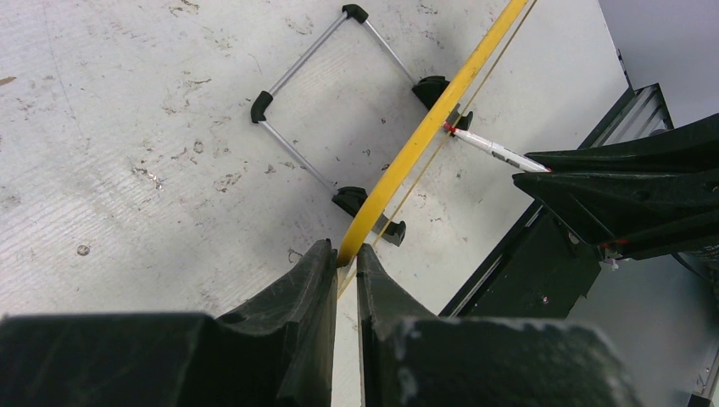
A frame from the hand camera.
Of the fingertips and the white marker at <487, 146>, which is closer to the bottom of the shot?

The fingertips are nearer the bottom of the shot than the white marker at <487, 146>.

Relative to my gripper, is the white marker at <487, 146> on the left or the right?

I'm going with right.

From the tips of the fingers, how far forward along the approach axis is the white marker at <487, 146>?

Still 13.5 cm.

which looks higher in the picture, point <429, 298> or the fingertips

The fingertips are higher in the picture.

